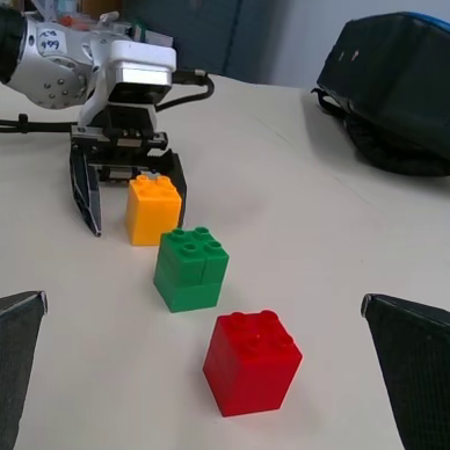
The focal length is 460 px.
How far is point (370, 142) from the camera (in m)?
0.565
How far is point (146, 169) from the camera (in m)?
0.374
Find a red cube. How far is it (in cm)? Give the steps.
Location: (254, 361)
Edge pixels: (245, 312), (259, 412)
Span in pixels = √((259 − 245)² + (412 − 312)²) = 101 px
Actual span ≈ 4.7 cm
Depth = focal length × actual span / span in pixels = 460 × 4.7 / 101 = 21.4 cm
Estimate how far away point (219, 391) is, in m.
0.214
